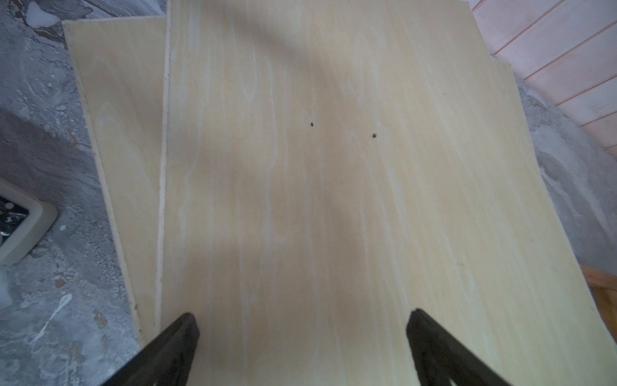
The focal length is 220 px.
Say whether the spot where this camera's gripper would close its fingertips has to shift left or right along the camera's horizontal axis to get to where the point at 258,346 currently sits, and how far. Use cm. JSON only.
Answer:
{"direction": "left", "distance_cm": 2.3}

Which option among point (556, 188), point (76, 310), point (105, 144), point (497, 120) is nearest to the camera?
point (105, 144)

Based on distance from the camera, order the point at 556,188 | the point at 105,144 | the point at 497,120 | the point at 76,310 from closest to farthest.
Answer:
the point at 105,144, the point at 76,310, the point at 497,120, the point at 556,188

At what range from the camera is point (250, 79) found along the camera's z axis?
0.145 metres

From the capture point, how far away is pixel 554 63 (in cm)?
32.5

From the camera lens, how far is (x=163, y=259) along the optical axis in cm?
11.1

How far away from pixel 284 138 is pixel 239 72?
5.1 cm

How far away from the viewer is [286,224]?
12.9 centimetres

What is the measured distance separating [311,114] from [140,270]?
131 mm

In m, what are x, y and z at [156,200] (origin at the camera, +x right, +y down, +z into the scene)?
(-0.079, 0.001, 0.117)

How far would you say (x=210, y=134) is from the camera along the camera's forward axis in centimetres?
12.9

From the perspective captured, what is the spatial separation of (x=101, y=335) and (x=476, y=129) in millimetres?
323

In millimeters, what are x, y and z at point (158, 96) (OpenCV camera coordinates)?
(-87, -56, 129)

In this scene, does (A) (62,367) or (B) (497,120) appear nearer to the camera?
(A) (62,367)

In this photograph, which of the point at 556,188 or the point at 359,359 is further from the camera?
the point at 556,188

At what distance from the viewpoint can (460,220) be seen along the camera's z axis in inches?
6.34

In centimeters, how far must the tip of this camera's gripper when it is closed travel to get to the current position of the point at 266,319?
3.1

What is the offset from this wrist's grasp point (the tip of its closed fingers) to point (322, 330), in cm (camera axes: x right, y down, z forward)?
(1.1, 1.9, 2.6)

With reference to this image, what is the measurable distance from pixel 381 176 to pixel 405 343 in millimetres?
99

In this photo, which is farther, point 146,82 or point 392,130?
point 392,130

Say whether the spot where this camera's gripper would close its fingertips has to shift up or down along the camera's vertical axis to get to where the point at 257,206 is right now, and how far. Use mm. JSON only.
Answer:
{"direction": "up", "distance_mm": 45}

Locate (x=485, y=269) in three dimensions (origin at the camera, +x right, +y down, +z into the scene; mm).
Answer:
(133, 49, 157)

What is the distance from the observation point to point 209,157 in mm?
126

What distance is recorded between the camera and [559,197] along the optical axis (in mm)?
289

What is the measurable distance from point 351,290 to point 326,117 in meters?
0.108

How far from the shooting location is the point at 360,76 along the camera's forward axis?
0.171m

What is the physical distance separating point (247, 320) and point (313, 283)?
0.040 meters
